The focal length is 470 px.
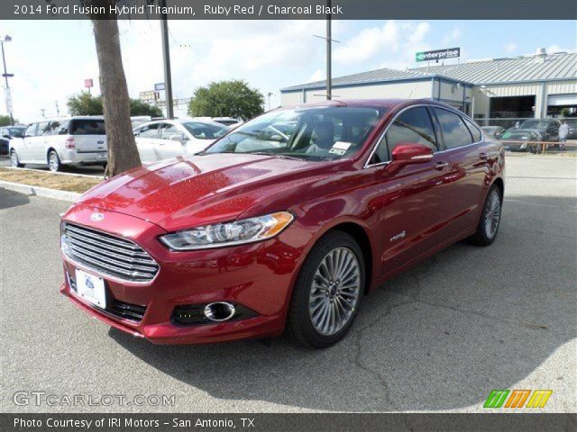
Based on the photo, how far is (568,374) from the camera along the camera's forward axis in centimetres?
290

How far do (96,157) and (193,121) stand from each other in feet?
11.1

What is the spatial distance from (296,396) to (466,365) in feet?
3.72

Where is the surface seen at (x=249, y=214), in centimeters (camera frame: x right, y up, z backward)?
(-22, 1, -266)

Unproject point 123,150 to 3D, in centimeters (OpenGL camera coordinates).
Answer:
(-289, 114, -822)

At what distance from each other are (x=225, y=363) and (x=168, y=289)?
29.7 inches

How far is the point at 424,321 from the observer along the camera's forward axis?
3605 millimetres

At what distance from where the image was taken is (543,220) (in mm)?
6980

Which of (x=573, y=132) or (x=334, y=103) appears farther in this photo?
(x=573, y=132)

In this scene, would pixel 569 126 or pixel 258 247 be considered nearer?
pixel 258 247

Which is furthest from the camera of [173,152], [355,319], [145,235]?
[173,152]

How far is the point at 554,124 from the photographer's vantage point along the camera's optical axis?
23453mm

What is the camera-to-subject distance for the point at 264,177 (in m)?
3.08

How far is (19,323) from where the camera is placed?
3.65 metres

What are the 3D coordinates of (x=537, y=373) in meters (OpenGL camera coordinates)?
(1.55, -0.98, -2.92)

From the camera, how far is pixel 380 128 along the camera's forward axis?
12.3 ft

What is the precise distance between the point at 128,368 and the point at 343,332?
145 centimetres

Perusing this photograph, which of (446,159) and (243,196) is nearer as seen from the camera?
(243,196)

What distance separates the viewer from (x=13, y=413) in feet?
8.43

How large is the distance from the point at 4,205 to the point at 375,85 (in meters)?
29.6

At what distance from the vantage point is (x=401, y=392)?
2.71 meters

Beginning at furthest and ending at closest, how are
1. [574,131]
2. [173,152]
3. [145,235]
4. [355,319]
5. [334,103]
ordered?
[574,131] > [173,152] > [334,103] > [355,319] > [145,235]

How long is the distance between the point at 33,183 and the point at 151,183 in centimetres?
867
